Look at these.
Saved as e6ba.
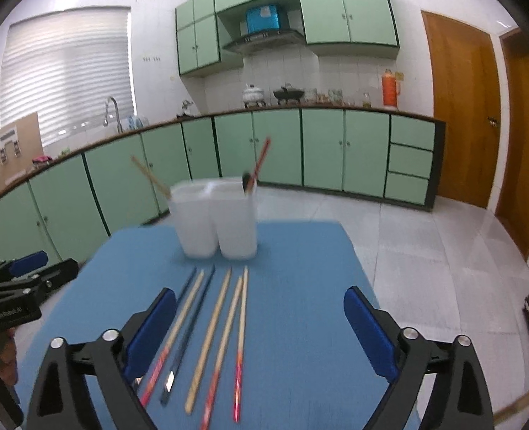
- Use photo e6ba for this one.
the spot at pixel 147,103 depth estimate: 72.8 in
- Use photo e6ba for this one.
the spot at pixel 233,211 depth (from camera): 12.9 in
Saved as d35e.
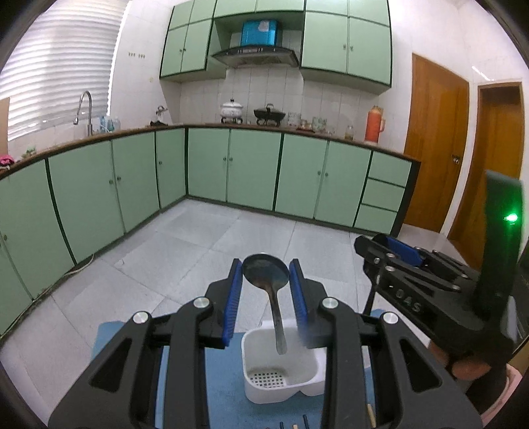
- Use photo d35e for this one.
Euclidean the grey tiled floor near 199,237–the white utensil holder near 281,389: 54.5 in
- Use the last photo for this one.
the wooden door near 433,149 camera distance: 62.2 in
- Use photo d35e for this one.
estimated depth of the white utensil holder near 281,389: 5.1 in
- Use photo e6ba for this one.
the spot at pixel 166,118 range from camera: 82.8 in
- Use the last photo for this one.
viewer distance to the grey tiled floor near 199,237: 55.9 in
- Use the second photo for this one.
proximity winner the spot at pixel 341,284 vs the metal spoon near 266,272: the metal spoon near 266,272
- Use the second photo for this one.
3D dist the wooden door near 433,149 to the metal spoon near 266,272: 98.0 in
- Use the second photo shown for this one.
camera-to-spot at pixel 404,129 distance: 64.3 in
